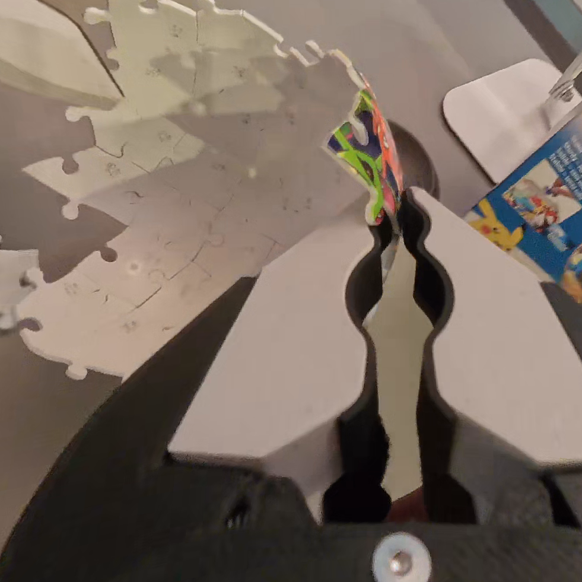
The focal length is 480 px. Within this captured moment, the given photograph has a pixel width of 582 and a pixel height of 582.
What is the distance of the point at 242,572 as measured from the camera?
0.180 ft

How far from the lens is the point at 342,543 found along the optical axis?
2.16 inches

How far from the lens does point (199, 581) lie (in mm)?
55

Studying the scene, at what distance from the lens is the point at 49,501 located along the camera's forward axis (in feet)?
0.232

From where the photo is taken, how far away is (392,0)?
1.181ft

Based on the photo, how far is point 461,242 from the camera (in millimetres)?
100
